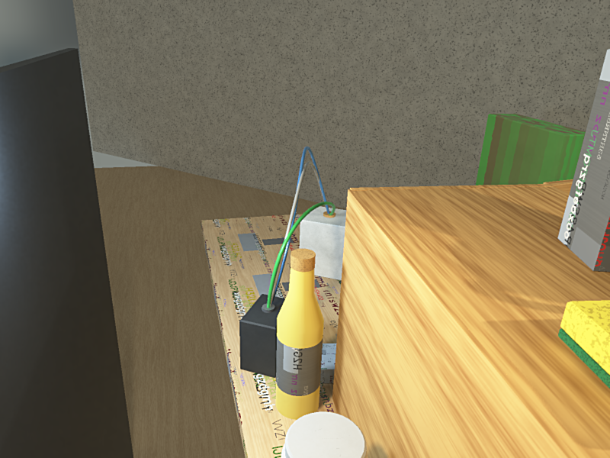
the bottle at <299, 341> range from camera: 0.592 meters
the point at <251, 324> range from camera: 0.690 meters
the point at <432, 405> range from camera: 0.351 meters
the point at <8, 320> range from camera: 0.520 meters
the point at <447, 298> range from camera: 0.339 meters
